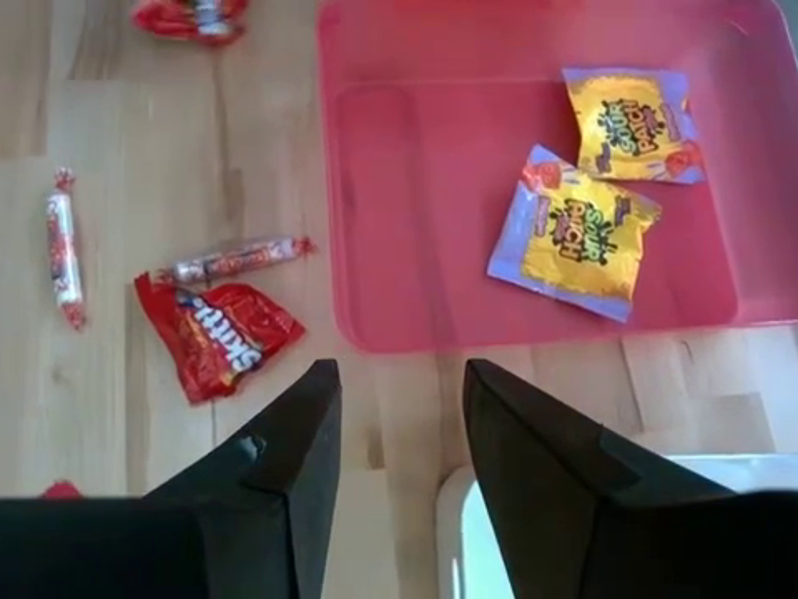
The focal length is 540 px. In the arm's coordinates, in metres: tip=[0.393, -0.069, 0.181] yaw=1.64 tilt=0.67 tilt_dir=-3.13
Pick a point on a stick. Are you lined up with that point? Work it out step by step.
Stick: at (231, 258)
Going straight down, the gripper lands at: (370, 436)
Error right in the picture ≈ -0.076 m
Error up in the picture ≈ 0.092 m
Picture right, in the arm's axes = (cos(yaw), sin(yaw)) = (cos(1.64), sin(1.64)) = (-0.069, 0.998)
Picture up, in the arm's axes = (-sin(yaw), cos(yaw)) = (-0.998, -0.069)
Move = error right × picture right + error up × picture up = -0.076 × (-0.069, 0.998) + 0.092 × (-0.998, -0.069) = (-0.087, -0.082) m
New position = tip + move = (0.393, -0.069) + (-0.087, -0.082) = (0.306, -0.151) m
Length of the move = √((-0.087)² + (-0.082)²) = 0.120 m
Lined up (within 0.02 m)? 0.120 ≥ 0.02, so no
